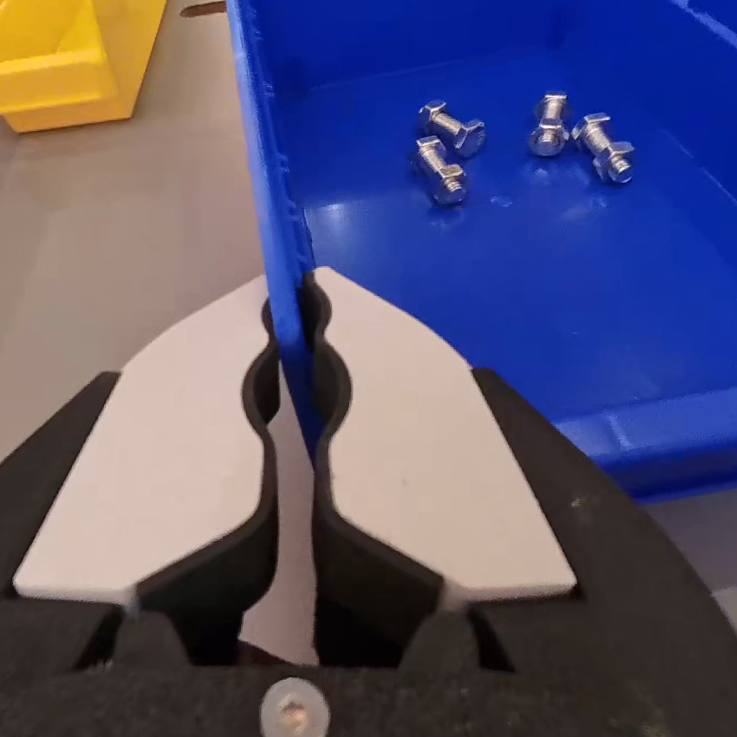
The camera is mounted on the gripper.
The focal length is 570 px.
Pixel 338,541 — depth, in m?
0.07 m, roughly.
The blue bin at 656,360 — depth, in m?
0.22 m, roughly.
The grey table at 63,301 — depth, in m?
0.27 m, roughly.
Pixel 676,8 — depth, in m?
0.26 m, roughly.
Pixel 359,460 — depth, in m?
0.08 m, roughly.
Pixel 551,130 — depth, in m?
0.28 m, roughly.
